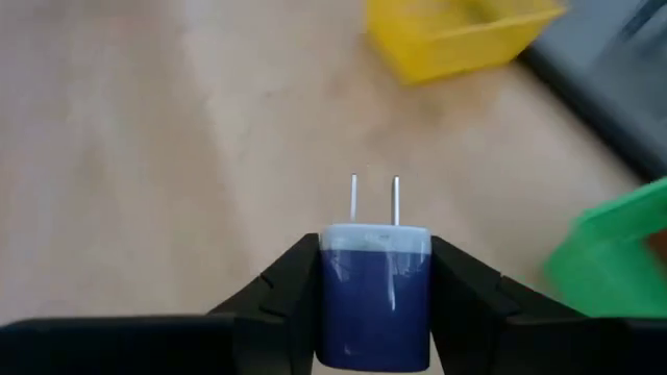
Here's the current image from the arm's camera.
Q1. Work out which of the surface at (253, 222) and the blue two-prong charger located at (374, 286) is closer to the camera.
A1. the blue two-prong charger located at (374, 286)

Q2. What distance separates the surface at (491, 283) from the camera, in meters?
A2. approx. 0.069 meters

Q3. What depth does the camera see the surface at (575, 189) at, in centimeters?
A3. approx. 25.7 centimeters

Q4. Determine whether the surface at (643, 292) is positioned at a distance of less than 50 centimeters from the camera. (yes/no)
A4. yes

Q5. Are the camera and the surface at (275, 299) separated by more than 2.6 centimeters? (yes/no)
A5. yes

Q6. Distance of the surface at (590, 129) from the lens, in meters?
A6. approx. 0.287 meters

